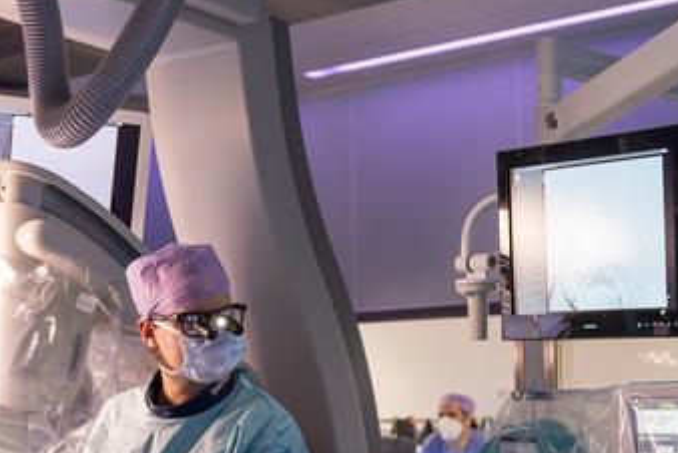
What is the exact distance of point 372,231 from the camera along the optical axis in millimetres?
7118

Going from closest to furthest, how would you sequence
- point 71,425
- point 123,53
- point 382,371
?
1. point 123,53
2. point 71,425
3. point 382,371

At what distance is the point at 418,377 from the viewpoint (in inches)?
305

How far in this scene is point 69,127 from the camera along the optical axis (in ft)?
7.40

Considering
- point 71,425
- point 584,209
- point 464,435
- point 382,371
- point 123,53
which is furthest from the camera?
point 382,371

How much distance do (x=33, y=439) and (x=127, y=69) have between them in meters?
1.14

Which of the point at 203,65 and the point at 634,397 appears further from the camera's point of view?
the point at 203,65

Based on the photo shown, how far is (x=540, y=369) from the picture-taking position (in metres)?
3.62

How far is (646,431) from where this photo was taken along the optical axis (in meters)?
2.26

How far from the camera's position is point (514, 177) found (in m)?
2.79

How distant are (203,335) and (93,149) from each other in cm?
155

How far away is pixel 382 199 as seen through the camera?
23.3 ft

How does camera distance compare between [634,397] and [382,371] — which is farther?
[382,371]

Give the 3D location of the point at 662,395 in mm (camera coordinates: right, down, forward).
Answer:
(560, 292, 2239)

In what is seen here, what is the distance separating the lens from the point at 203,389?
2705mm

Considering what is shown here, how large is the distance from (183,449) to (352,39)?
4.01 m

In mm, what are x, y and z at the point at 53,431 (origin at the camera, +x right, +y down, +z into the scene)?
(-660, 477, 3082)

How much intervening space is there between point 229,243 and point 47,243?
40 cm

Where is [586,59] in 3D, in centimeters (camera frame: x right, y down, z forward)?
(61, -41, 326)

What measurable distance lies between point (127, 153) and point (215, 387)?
1.54 m

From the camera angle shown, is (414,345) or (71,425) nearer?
(71,425)

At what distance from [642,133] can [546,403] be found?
558 mm

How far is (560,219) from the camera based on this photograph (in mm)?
2715
